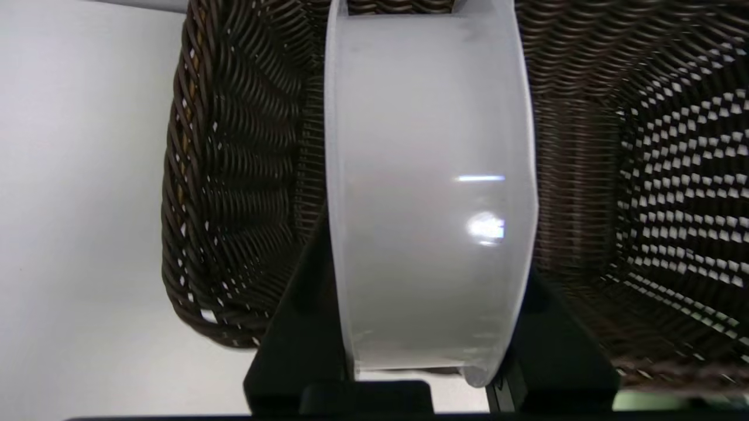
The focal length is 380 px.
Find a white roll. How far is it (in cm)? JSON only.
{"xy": [430, 192], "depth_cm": 7.0}
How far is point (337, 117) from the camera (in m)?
0.07
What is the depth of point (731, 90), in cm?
20.1
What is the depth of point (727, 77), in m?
0.20
